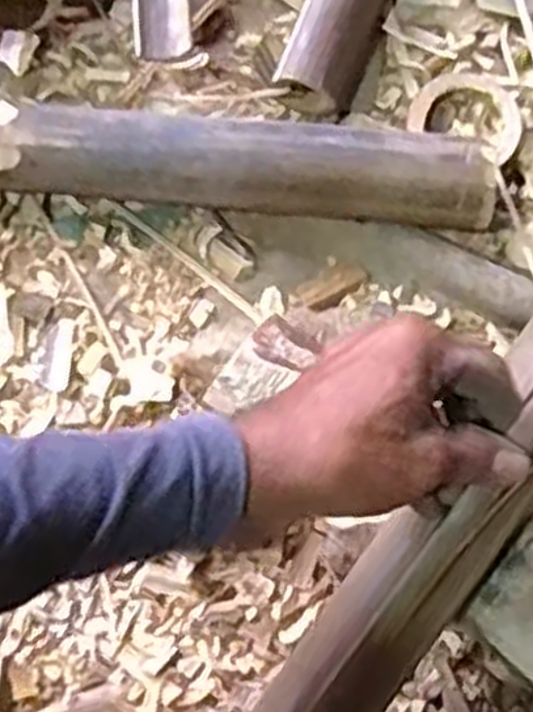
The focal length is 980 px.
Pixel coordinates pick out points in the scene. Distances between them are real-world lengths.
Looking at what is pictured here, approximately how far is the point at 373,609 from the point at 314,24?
362 millimetres

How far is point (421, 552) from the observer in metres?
0.465

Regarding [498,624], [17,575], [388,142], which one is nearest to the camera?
[17,575]

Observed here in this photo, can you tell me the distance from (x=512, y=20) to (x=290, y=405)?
0.391 metres

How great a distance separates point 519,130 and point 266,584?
1.096ft

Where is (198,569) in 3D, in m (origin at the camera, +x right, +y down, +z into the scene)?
(-0.039, 0.125, 0.572)

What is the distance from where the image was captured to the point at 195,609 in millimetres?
568

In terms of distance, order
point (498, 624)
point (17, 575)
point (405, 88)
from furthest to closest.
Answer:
point (405, 88)
point (498, 624)
point (17, 575)

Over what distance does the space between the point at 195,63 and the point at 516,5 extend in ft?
0.722

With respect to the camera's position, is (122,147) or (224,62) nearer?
(122,147)

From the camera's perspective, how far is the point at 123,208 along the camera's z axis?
63.2 centimetres

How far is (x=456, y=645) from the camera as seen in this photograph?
566 mm

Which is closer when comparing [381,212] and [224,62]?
[381,212]

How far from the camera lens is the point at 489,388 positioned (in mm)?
439

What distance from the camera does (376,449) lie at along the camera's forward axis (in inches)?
15.13

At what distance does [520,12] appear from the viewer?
0.653 m

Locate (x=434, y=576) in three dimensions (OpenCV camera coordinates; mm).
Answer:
(80, 105, 462)

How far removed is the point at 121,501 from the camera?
0.353 meters

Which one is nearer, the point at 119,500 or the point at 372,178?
the point at 119,500

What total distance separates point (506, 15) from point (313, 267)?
0.220 m

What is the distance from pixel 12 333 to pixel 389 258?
0.784 feet

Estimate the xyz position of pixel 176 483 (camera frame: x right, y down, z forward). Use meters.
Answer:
(-0.033, 0.047, 0.362)

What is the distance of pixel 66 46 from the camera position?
0.657 m
